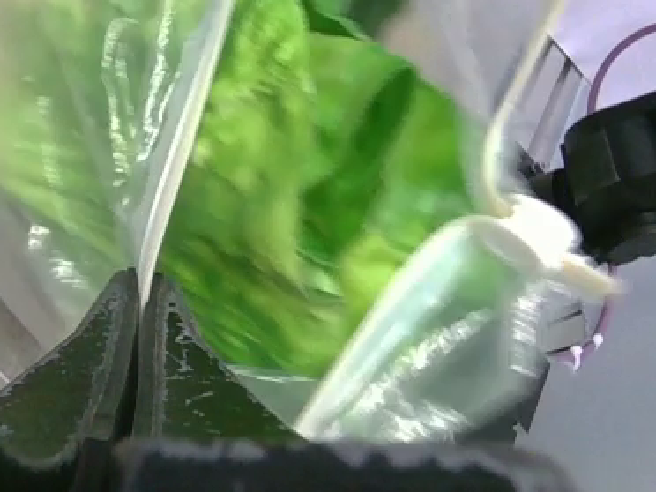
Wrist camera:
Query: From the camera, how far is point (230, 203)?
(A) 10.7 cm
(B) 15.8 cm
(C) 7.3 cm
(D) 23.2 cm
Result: B
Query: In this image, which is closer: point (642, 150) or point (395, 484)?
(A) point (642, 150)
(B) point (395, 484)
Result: B
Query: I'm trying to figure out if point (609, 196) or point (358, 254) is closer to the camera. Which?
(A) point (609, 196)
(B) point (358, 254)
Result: B
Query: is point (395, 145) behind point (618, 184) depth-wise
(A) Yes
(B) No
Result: B
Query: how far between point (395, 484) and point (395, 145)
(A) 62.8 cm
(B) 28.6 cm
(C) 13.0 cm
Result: C
